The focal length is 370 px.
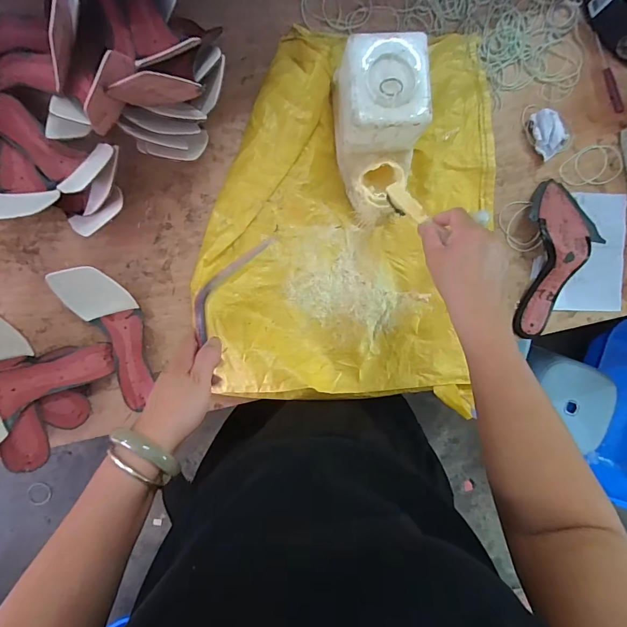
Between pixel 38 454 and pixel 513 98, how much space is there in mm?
887

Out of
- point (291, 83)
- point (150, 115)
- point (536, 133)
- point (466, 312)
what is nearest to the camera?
point (466, 312)

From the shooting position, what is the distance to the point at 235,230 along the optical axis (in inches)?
22.03

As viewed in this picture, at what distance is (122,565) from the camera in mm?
316

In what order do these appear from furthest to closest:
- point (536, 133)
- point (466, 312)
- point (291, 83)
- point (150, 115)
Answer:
1. point (536, 133)
2. point (291, 83)
3. point (150, 115)
4. point (466, 312)

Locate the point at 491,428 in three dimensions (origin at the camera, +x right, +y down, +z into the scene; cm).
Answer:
(17.5, 11.3, 36.6)

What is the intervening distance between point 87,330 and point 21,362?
0.301 feet

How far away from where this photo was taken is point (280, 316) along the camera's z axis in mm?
558

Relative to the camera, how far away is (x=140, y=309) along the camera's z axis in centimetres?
56.6

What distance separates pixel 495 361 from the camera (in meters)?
0.367

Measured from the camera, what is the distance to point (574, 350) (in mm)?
1248

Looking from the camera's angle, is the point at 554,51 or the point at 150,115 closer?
the point at 150,115

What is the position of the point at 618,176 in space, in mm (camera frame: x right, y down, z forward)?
(507, -228, 620)

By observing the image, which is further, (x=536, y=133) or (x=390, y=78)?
(x=536, y=133)

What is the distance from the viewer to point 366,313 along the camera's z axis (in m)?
0.570

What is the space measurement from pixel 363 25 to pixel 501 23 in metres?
0.220

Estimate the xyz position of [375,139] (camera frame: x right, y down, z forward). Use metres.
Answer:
(0.084, -0.235, 0.502)

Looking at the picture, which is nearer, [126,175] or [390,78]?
[390,78]

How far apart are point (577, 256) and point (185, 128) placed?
1.938 ft

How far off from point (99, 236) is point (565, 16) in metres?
0.811

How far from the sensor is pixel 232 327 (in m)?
0.532

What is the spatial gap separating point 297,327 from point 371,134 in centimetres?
28.5

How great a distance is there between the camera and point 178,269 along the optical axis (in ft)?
1.888
